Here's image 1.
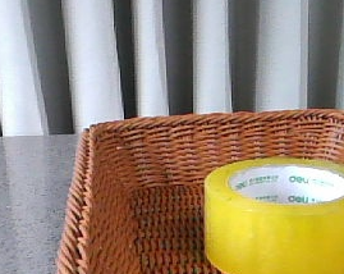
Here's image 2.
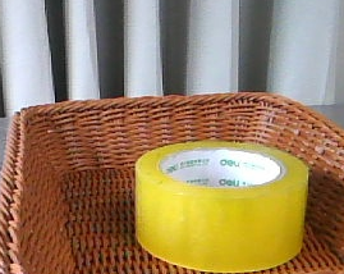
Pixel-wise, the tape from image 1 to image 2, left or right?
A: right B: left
B
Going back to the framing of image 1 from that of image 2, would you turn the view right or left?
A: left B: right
A
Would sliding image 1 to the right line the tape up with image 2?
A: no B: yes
A
